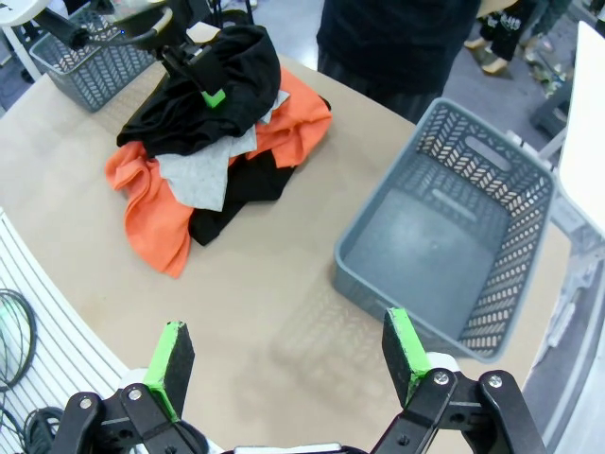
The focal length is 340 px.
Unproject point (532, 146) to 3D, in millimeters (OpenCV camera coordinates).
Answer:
(1394, -531, 1720)

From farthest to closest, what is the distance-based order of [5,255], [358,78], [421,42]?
[358,78], [421,42], [5,255]

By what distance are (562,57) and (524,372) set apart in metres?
2.912

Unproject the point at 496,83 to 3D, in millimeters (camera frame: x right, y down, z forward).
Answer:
(1297, -1004, 1901)

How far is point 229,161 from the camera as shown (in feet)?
1.549

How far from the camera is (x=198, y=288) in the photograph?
0.457 meters

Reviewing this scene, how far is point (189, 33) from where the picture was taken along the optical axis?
656 millimetres

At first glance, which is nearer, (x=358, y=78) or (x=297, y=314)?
(x=297, y=314)

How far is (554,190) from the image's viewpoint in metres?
0.400

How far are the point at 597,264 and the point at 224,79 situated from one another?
211.4cm

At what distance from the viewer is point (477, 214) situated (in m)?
0.514

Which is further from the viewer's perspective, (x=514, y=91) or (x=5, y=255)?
(x=514, y=91)

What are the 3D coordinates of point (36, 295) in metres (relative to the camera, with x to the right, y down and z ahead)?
(-0.434, 0.101, 0.434)

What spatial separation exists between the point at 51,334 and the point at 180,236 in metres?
0.270

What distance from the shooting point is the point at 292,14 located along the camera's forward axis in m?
2.039

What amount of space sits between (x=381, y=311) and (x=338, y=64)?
623mm

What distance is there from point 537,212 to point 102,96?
78.4 centimetres

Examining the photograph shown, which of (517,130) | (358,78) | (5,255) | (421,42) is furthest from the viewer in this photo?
(517,130)

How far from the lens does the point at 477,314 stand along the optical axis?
16.98 inches

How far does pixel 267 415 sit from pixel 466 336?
11.31 inches

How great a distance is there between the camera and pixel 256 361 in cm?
42.5

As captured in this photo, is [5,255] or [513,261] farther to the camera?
[5,255]

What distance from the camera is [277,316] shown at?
448 mm
